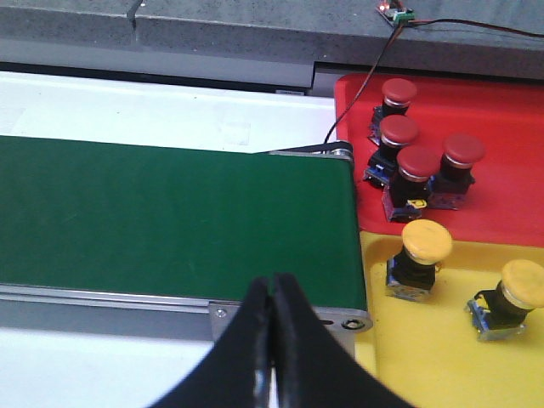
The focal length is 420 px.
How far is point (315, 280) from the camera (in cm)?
30.2
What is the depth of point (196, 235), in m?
0.32
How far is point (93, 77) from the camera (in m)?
0.58
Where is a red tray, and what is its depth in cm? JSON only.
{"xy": [501, 114], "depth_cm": 54.4}
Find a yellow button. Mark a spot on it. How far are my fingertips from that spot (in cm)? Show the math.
Where the fingertips would meet: pixel (279, 309), depth: about 11.7 cm
Yellow button: pixel (522, 274), depth: about 30.5 cm
Forward = object depth - fingertip depth = 30.5 - 11.7 = 18.8 cm
Right of the fingertips: about 18.0 cm
Down from the fingertips: about 2.6 cm
Distance = sqrt(forward^2 + right^2 + down^2) = sqrt(18.8^2 + 18.0^2 + 2.6^2) = 26.2 cm
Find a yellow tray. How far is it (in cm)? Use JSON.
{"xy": [422, 348], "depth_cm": 34.4}
